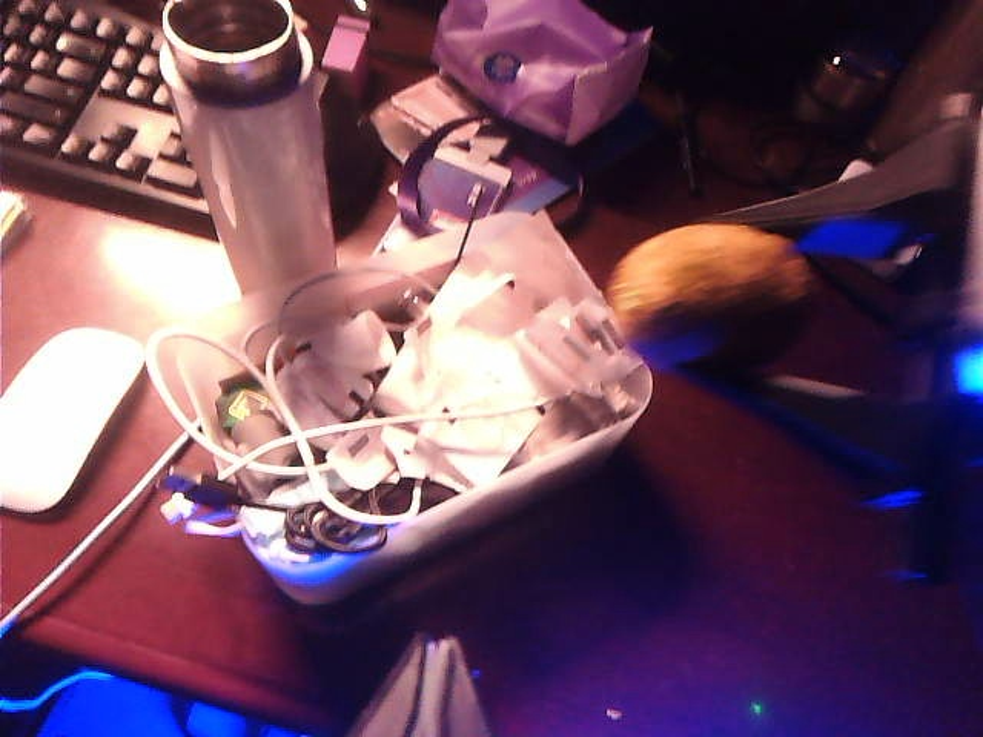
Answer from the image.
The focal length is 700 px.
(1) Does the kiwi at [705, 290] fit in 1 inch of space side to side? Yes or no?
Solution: No.
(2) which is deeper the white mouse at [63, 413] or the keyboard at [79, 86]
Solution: The keyboard.
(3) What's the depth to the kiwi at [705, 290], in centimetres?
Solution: 23.4 centimetres.
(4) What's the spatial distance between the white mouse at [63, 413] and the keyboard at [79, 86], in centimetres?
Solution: 24.8 centimetres.
